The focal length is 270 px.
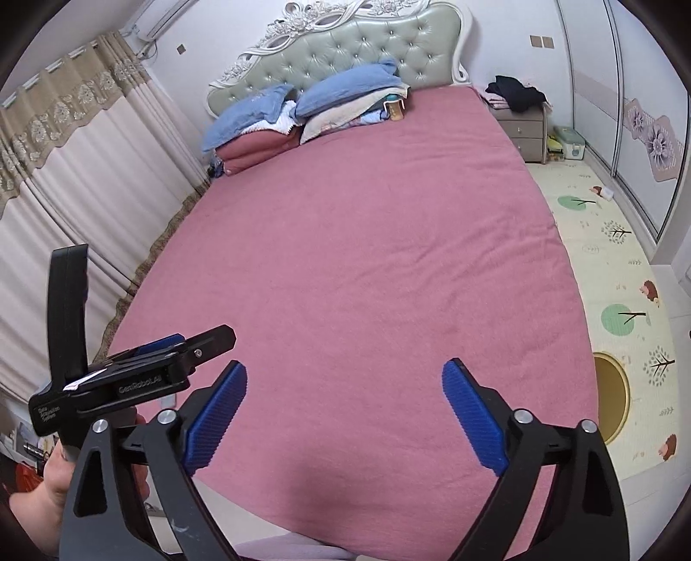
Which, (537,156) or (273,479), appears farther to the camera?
(537,156)

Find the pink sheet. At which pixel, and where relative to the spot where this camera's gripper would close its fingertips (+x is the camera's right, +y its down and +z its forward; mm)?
[366,242], offset (61, -165, 574)

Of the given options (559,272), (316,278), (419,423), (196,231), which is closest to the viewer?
(419,423)

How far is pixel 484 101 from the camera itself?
3.672 ft

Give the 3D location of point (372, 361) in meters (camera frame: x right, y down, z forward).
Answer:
(0.057, 0.140, 0.508)

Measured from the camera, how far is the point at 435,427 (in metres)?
0.389

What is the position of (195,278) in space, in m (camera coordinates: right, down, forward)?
(-0.614, -0.047, 0.983)

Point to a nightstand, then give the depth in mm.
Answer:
(520, 131), 1159 mm

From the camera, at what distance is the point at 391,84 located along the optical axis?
106.3 centimetres

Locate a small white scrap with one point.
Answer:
(607, 193)

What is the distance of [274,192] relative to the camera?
1.147 metres

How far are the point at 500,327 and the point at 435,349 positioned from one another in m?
0.135

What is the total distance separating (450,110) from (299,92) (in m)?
1.104

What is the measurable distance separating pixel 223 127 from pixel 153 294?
113.7 cm

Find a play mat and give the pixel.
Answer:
(604, 267)

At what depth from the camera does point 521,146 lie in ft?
4.059

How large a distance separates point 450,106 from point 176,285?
161.8 centimetres

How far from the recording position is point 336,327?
58.8 cm

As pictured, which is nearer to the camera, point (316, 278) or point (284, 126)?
point (316, 278)

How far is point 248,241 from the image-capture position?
96.3 cm

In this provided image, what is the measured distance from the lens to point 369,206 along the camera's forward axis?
31.24 inches
